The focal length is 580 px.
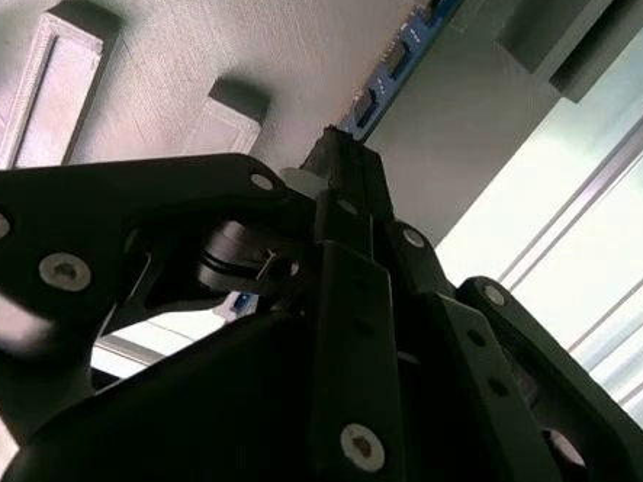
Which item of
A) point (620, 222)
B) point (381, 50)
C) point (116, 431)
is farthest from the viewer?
point (620, 222)

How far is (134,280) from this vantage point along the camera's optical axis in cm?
9.8

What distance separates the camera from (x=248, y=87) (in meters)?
0.17

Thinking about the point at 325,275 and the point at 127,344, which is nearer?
the point at 325,275

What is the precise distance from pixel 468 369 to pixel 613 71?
0.405ft

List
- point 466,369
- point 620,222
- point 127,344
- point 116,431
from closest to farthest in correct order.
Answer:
point 116,431 → point 466,369 → point 620,222 → point 127,344

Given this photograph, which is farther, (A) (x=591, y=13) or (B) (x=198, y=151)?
(B) (x=198, y=151)

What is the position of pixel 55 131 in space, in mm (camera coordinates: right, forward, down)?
(-77, 163, -32)

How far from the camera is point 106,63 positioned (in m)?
0.16

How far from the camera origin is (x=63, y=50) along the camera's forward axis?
0.15m

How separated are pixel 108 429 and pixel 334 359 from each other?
0.03 meters

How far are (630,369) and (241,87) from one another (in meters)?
0.19

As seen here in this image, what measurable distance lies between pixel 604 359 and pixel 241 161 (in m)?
0.18

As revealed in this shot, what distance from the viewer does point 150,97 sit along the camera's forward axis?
166 mm

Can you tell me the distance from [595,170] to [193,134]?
0.13 meters

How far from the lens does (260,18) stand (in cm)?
15.4

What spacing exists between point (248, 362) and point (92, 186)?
0.04 m

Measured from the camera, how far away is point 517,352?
116 millimetres

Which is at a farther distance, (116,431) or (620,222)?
(620,222)

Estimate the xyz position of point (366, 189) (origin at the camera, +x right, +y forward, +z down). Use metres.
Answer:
(0.010, 0.135, -0.012)

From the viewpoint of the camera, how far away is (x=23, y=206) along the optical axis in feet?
0.26

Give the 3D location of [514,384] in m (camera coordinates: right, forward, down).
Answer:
(0.030, 0.091, 0.022)

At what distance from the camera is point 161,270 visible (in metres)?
0.11
